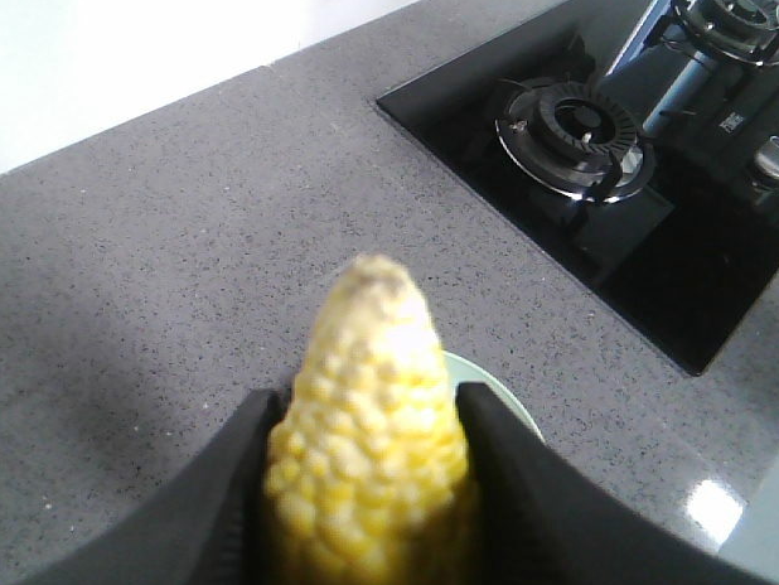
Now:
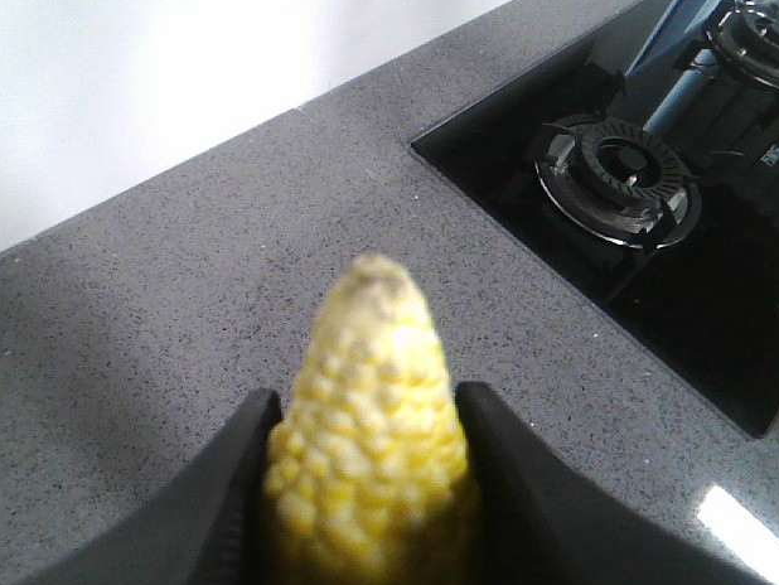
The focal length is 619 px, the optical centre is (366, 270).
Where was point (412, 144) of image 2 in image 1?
[377, 101]
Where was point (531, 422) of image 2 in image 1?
[474, 353]
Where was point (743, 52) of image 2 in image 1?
[709, 26]
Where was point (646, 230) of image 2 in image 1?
[597, 183]
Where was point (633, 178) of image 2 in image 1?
[588, 135]
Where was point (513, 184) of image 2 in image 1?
[473, 141]
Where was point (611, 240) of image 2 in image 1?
[565, 193]
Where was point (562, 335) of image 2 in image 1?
[511, 278]
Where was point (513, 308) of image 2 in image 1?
[465, 252]
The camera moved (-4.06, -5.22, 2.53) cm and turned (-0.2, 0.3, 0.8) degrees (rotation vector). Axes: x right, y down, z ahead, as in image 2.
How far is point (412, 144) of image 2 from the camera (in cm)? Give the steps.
Same point in image 1: (377, 101)
Lens distortion: small
Corrected for the turn = (377, 101) rotated by (0.2, -0.3, -0.8) degrees = (371, 99)
Disparity in y = 99 - 144 = -45 px
Pixels from centre = 99 - 270 = -171 px
Depth = (focal length × move down - pixels from centre × move ahead) / disparity = (619 × (-5.22) - (-171) × 2.53) / (-45) = (-3231.18 - (-432.63)) / (-45) = -2798.55 / (-45) = 62.2 cm
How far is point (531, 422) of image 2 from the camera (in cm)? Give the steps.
Same point in image 1: (474, 353)
Lens distortion: small
Corrected for the turn = (474, 353) rotated by (0.2, -0.3, -0.8) degrees = (472, 349)
Disparity in y = 349 - 422 = -73 px
Pixels from centre = 349 - 270 = 79 px
Depth = (focal length × move down - pixels from centre × move ahead) / disparity = (619 × (-5.22) - 79 × 2.53) / (-73) = (-3231.18 - 199.87) / (-73) = -3431.05 / (-73) = 47.0 cm
